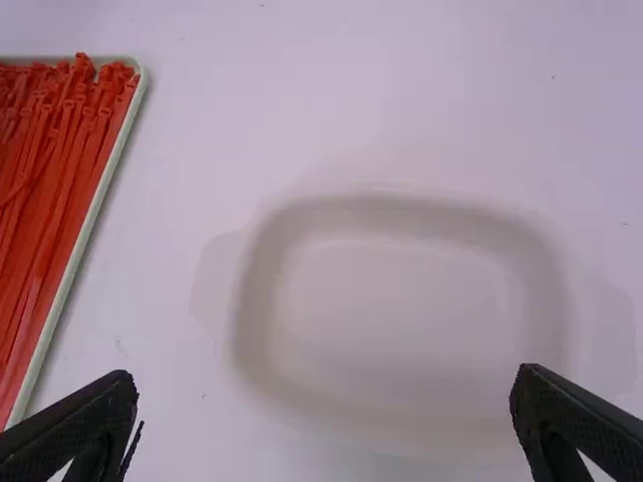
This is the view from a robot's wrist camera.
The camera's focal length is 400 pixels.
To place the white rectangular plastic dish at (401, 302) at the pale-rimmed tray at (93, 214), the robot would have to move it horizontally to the left in the image.
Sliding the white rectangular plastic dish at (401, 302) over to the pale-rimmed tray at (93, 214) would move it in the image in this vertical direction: up.
